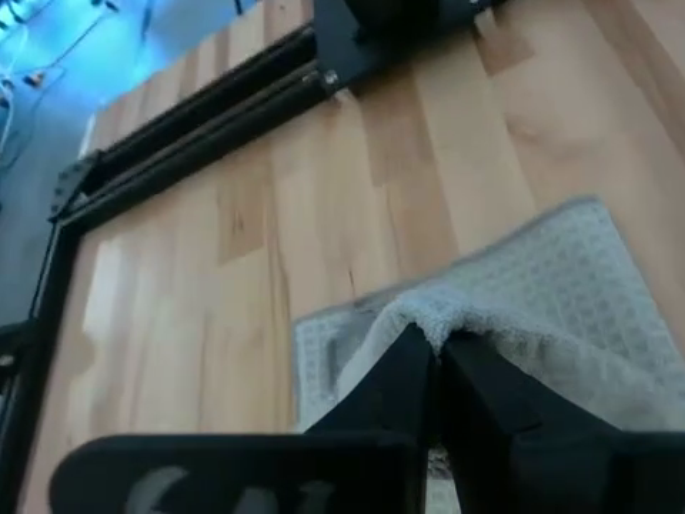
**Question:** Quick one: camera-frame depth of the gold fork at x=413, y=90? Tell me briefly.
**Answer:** This photo doesn't show any gold fork.

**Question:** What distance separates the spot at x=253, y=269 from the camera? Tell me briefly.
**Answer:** The spot at x=253, y=269 sits 0.321 m from the camera.

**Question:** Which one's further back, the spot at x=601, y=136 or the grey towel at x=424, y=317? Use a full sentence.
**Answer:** Seen from the camera, of the spot at x=601, y=136 and the grey towel at x=424, y=317 the further one is the spot at x=601, y=136.

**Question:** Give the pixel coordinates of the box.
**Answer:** This photo doesn't show any box.

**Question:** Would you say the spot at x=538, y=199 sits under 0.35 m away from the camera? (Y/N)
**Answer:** Y

